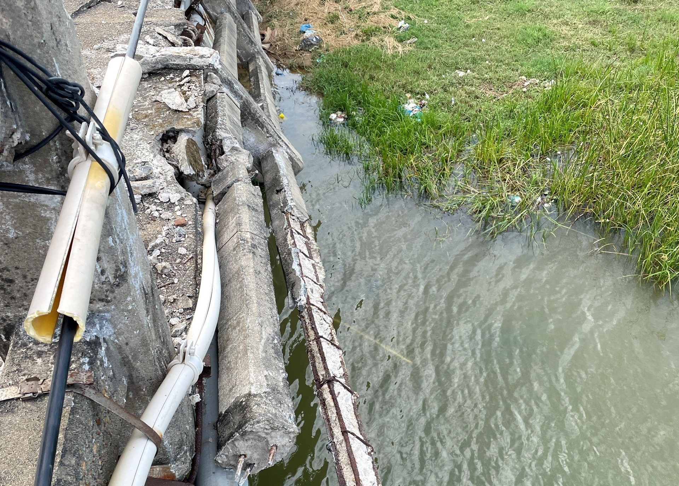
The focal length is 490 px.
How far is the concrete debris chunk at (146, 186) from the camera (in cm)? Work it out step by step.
Edges: (132, 188), (166, 184)
True size ~ 20.4 cm
Size in the image = sqrt((166 - 132)**2 + (188 - 184)**2) = 34 px
Distance = focal length * true size / size in the image = 490 * 20.4 / 34 = 294.0 cm
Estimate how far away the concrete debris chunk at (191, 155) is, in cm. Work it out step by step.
Edges: (181, 132), (205, 184)
True size ~ 39.0 cm
Size in the image = sqrt((205 - 181)**2 + (184 - 132)**2) = 57 px
Distance = focal length * true size / size in the image = 490 * 39.0 / 57 = 335.3 cm
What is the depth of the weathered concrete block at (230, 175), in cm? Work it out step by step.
Edges: (211, 187), (252, 157)
True size ~ 34.2 cm
Size in the image = sqrt((252 - 211)**2 + (187 - 157)**2) = 51 px
Distance = focal length * true size / size in the image = 490 * 34.2 / 51 = 328.6 cm
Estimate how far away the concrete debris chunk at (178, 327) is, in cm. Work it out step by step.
Edges: (185, 321), (171, 336)
True size ~ 9.7 cm
Size in the image = sqrt((185 - 171)**2 + (336 - 321)**2) = 21 px
Distance = focal length * true size / size in the image = 490 * 9.7 / 21 = 226.3 cm
